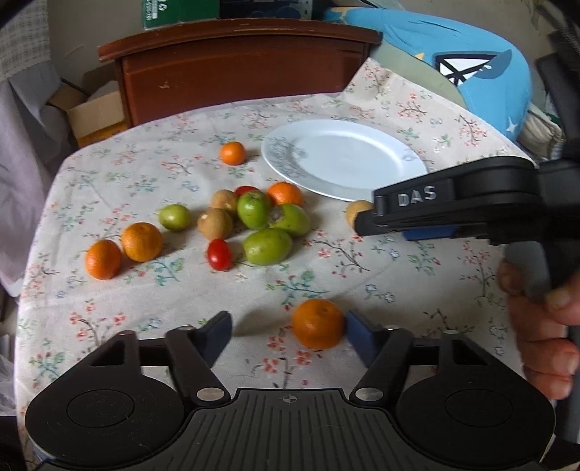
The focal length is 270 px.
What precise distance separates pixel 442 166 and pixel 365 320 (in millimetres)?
327

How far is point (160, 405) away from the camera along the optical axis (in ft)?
0.172

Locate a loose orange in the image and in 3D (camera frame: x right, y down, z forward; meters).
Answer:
[318,323], at (0.016, 0.042, 0.151)

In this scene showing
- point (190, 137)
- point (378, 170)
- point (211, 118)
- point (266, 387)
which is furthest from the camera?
point (211, 118)

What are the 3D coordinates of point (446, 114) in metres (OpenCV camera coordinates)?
(0.241, -0.211, 0.330)

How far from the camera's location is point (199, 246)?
0.213 meters

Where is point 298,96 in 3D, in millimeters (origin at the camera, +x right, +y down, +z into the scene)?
(15, -284, 442)

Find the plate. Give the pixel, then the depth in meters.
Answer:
[343, 159], 0.315 meters

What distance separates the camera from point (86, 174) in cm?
28.6

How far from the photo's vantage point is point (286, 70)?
396 millimetres

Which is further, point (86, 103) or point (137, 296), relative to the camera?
point (86, 103)

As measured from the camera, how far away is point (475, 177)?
8.1 centimetres

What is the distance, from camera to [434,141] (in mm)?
369

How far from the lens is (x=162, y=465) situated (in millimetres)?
35

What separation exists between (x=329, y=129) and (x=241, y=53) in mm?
193

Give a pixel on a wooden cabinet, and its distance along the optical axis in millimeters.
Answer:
(236,73), 367 millimeters

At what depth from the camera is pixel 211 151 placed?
31.8 centimetres

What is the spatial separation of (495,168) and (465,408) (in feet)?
0.260

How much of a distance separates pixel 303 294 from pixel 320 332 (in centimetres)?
4.4

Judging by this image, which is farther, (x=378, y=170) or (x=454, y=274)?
(x=378, y=170)
